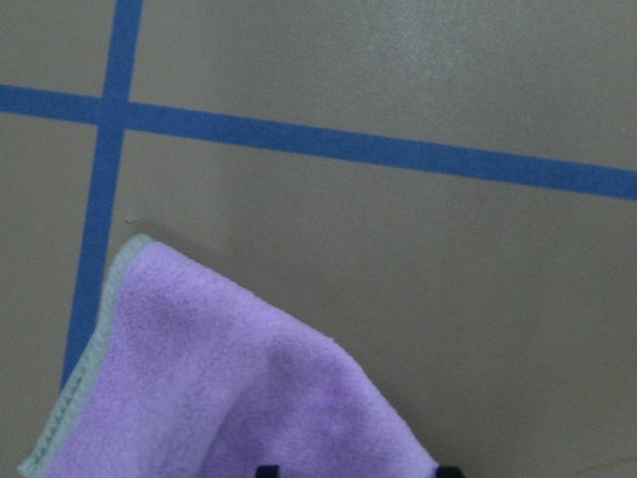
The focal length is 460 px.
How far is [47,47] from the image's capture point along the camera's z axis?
0.557ft

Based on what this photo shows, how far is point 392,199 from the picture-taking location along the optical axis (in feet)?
0.536

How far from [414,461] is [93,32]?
0.617 ft

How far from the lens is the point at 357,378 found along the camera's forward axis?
0.512ft

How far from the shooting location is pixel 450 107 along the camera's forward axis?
0.162m

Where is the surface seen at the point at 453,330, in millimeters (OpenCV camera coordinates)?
(47, 33, 163)

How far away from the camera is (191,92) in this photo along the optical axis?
0.548 ft

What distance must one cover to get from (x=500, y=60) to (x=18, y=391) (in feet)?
0.701

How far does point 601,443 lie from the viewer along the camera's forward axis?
16.0 centimetres

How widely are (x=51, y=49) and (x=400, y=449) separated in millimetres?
189

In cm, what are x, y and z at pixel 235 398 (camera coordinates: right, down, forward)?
(-2.9, 5.5, 15.8)

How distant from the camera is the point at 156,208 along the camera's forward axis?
0.169m

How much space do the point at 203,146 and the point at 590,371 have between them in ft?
0.520

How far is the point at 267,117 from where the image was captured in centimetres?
16.6

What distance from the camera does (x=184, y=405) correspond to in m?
0.159

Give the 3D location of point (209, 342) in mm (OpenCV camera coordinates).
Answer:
(-38, 36, 157)

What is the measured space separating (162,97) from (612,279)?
0.565 feet

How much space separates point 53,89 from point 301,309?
4.82 inches
